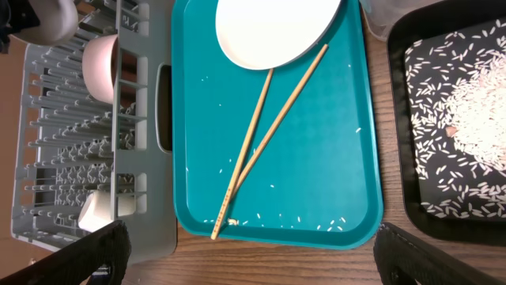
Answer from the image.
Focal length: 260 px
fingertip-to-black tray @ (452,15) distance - 24.7 centimeters
